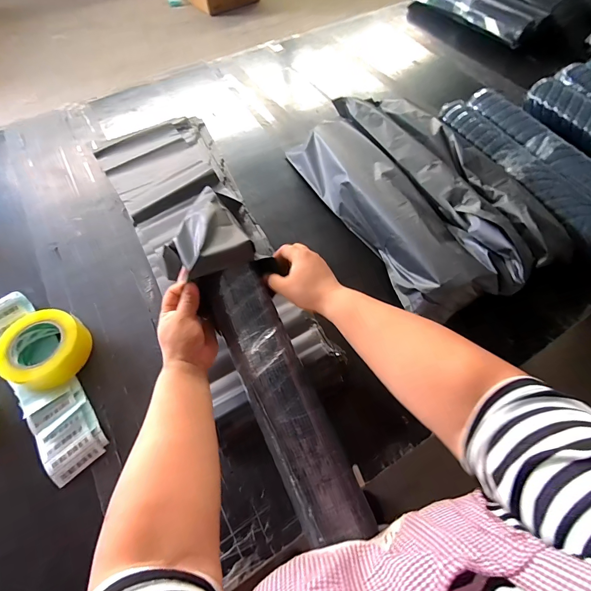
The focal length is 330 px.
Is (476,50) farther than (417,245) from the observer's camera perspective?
Yes

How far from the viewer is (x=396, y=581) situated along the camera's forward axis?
0.777 feet

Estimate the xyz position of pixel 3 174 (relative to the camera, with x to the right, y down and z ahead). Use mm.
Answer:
(-721, -300, 847)

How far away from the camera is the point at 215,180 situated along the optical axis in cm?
76.2

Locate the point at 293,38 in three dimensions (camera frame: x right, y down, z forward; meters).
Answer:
(-0.005, -0.896, 1.166)

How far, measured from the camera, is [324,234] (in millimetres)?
696

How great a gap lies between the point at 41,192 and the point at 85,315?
0.39 metres

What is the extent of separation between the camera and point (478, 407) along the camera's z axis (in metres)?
0.32

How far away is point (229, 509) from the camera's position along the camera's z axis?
47.1cm

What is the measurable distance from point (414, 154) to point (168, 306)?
547 mm

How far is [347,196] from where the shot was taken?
697mm

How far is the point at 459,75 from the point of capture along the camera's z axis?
108.8cm

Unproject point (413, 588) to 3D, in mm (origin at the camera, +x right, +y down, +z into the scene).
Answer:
(81, 199, 225)

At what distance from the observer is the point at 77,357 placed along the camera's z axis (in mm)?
572

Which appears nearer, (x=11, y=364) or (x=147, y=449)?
(x=147, y=449)

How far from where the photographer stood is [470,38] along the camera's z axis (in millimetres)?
1271

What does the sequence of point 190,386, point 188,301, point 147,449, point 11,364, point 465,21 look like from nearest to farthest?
point 147,449 → point 190,386 → point 188,301 → point 11,364 → point 465,21

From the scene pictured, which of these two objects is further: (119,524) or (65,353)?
(65,353)

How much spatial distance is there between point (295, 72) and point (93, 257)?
870 millimetres

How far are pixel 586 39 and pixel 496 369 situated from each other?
1.52 m

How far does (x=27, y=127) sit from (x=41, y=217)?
15.14 inches

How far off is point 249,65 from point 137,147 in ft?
1.64

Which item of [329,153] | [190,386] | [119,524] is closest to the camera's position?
[119,524]
